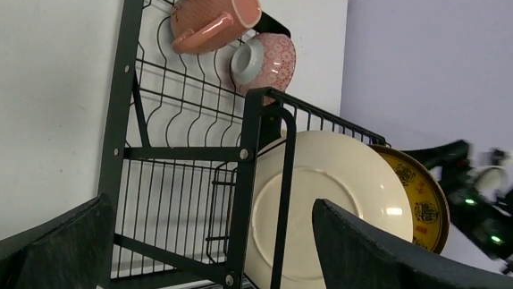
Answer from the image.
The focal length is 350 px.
If the gripper moves 0.042 meters in the direction it points, is it still short of the cream plate located at (339, 169), or not? Reply YES or NO.
YES
If the gripper moves 0.19 meters in the direction it points, is it still short of the small bowl located at (264, 62), or not? Reply YES or NO.
YES
If the gripper moves 0.5 meters in the direction it points, is it still short of the pinkish mug located at (215, 14), or not? Reply YES or NO.
NO
If the gripper moves 0.21 meters in the direction it points, is it still short of the yellow plate located at (428, 202), or not? Reply YES or NO.
NO
how much left or right till im lined up with the yellow plate located at (428, 202)
Give it in m. Positive means right.
0.202
how much do we shift the wrist sideways to center the fingers on the cream plate located at (339, 169)
Give it in m. Count right as positive.
0.090
